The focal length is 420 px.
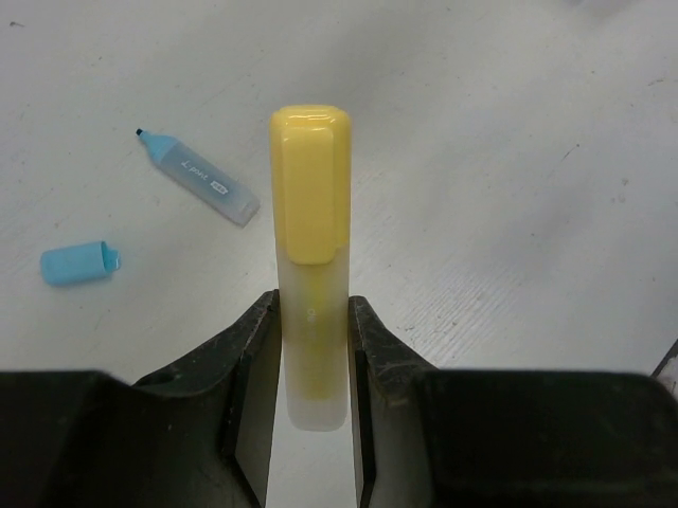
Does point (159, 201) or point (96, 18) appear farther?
point (96, 18)

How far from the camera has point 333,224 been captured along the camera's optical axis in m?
0.121

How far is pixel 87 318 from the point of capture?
0.912ft

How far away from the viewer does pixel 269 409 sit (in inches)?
4.36

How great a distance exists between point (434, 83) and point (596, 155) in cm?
14.7

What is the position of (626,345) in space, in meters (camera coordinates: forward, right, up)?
(0.310, 0.223, -0.066)

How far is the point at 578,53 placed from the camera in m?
0.357

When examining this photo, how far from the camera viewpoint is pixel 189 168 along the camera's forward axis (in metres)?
0.291

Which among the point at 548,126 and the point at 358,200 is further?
the point at 548,126

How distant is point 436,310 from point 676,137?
263 millimetres

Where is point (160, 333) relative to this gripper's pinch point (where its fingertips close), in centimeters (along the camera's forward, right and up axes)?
(13.1, -11.0, -3.5)

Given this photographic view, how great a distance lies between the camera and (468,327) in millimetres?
302

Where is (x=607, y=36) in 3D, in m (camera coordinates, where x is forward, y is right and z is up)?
(0.363, 0.244, 0.196)

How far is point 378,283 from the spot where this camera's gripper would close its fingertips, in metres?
0.157

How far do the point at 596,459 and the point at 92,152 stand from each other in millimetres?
344

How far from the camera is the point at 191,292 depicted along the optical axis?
28.8 cm

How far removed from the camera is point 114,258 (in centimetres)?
28.5

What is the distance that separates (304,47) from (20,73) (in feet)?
0.701

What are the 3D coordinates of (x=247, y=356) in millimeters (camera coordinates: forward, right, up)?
(88, -18, -21)

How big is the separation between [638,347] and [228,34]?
39.9 centimetres

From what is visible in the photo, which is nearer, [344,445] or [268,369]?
[268,369]

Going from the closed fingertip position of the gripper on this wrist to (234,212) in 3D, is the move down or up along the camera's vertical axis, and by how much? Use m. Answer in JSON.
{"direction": "up", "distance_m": 0.049}

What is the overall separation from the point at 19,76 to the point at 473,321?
38.1 centimetres

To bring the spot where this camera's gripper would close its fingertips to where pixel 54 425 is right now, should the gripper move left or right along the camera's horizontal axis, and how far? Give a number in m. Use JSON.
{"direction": "left", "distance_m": 0.017}

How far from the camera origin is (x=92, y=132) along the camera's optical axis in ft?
0.992

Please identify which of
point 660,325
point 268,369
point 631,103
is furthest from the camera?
point 631,103

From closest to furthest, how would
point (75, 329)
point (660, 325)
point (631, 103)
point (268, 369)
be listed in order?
point (268, 369) → point (75, 329) → point (660, 325) → point (631, 103)
